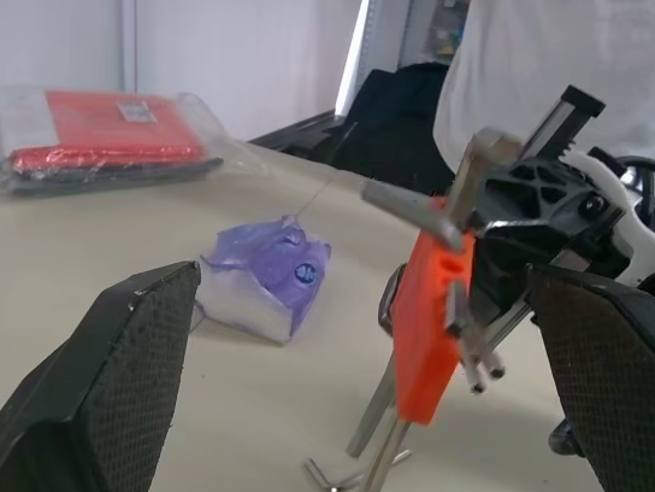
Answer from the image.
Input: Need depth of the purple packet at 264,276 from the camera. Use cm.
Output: The distance from the camera to the purple packet at 264,276 is 37.3 centimetres.
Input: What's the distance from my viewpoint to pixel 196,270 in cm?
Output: Pixel 196,270 lies at roughly 9.9 centimetres from the camera.
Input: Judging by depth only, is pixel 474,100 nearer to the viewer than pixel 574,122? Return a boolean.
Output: false
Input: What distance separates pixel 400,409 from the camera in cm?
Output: Pixel 400,409 lies at roughly 9.6 centimetres from the camera.
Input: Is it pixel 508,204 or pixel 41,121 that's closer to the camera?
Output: Between pixel 508,204 and pixel 41,121, the lens is nearest to pixel 508,204.
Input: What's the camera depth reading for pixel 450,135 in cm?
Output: The scene depth at pixel 450,135 is 73.2 centimetres.
